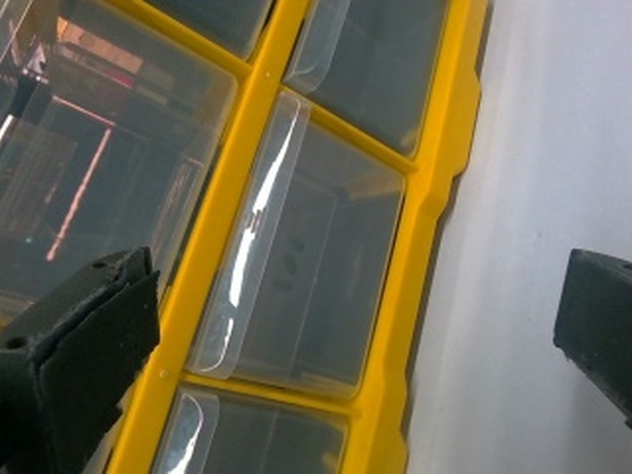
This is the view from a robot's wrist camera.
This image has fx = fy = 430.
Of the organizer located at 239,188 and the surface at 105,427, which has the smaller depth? The surface at 105,427 is the nearer one.
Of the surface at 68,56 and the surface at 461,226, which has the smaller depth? The surface at 68,56 is the nearer one.
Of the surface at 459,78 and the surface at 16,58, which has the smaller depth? The surface at 16,58 is the nearer one.
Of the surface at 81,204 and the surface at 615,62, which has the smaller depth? The surface at 81,204 is the nearer one.
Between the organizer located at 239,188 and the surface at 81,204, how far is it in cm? Roughly 5.5 centimeters in a straight line.
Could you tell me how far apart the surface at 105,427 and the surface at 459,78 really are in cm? ~22.4 centimeters
